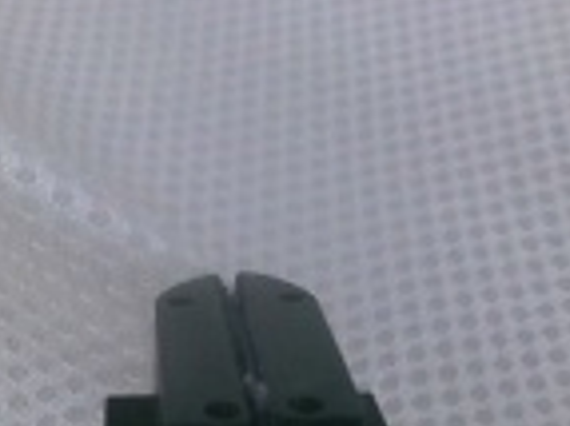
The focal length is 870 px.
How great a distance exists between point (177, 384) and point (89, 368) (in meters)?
0.038

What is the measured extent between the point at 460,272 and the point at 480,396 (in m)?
0.022

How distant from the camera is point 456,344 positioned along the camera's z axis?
121 mm

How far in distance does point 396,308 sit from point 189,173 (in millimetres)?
42

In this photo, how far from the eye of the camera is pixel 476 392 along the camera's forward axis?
11.5 cm

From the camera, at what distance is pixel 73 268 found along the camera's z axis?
0.124m

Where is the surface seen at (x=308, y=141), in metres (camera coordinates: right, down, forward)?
(0.004, -0.012, 0.154)

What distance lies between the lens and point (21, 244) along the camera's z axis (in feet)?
0.420

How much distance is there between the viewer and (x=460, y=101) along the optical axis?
0.161m

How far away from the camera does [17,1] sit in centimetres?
16.9

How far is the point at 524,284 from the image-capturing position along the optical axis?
12.9cm

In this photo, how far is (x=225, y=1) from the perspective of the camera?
176mm

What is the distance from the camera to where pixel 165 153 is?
149 mm

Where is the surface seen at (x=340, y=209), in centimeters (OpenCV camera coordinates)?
(0.8, 0.0, 14.2)

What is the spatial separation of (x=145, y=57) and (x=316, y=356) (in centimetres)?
9.3

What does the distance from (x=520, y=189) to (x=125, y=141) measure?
6.5cm

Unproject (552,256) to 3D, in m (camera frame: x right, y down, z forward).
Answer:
(0.038, 0.007, 0.133)
